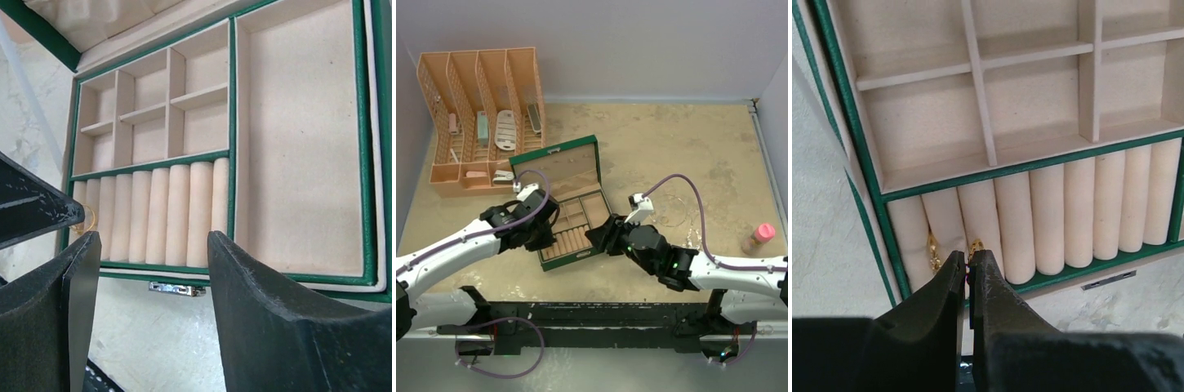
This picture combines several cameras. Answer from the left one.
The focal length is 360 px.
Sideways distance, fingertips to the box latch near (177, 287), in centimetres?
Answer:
Close to 1.3 cm right.
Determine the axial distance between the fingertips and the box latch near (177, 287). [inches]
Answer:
Estimated 0.3 in.
